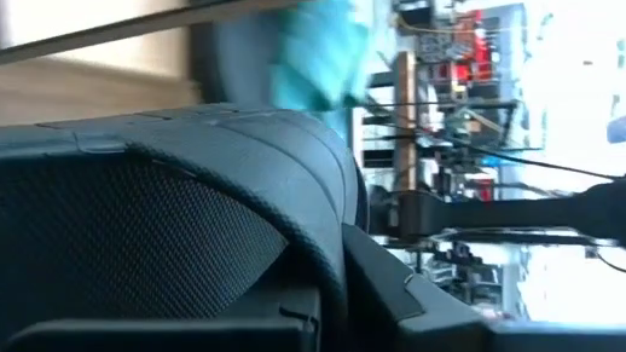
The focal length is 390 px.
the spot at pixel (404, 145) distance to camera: 1.68 metres
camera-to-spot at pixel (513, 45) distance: 4.83 metres
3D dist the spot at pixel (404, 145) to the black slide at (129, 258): 1.66 metres
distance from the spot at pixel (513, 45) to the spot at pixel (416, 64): 3.75 metres
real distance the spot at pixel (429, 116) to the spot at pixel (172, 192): 2.11 metres
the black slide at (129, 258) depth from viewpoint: 0.09 metres
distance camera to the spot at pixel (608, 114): 4.30 metres
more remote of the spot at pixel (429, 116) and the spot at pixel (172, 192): the spot at pixel (429, 116)
